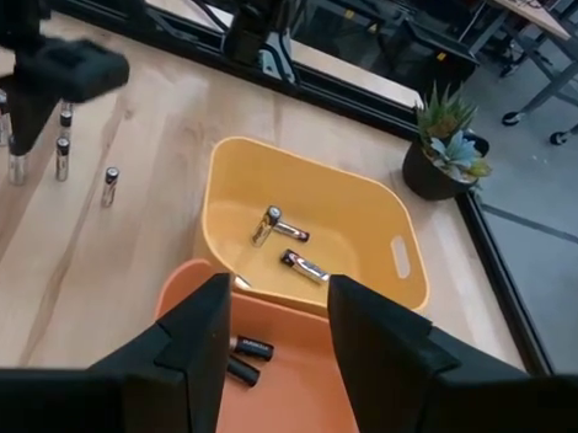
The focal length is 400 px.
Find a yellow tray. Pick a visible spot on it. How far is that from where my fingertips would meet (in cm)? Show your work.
Where the fingertips would meet: at (282, 287), depth ≈ 10.9 cm
Yellow tray: at (333, 203), depth ≈ 41.3 cm
Forward = object depth - fingertip depth = 41.3 - 10.9 = 30.4 cm
Right of the fingertips ≈ 8.2 cm
Down from the fingertips ≈ -3.5 cm
Distance = √(forward² + right² + down²) = √(30.4² + 8.2² + (-3.5)²) = 31.7 cm
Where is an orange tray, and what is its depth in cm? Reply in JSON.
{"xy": [295, 405], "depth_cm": 30.7}
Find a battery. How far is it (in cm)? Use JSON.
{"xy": [112, 172], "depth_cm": 33.0}
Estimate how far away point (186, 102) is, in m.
0.49
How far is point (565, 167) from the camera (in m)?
3.03
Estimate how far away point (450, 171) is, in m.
0.50
